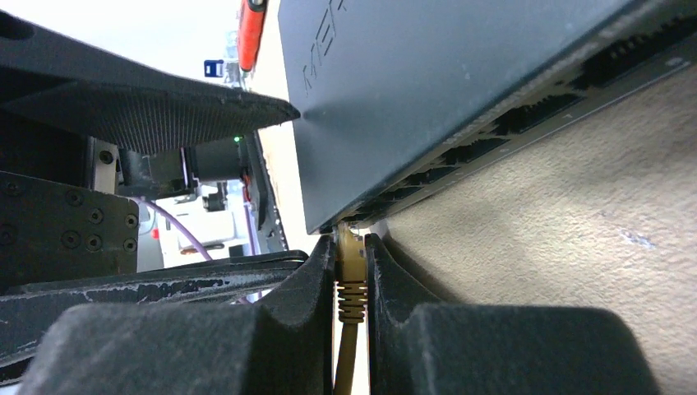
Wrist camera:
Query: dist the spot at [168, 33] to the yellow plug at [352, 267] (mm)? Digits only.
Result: 630
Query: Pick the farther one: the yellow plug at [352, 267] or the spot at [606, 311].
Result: yellow plug at [352, 267]
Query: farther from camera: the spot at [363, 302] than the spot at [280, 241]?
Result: Nope
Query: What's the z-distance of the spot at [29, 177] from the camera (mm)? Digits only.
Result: 114
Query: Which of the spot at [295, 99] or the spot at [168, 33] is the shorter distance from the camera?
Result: spot at [295, 99]
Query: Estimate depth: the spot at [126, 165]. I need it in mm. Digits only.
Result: 366
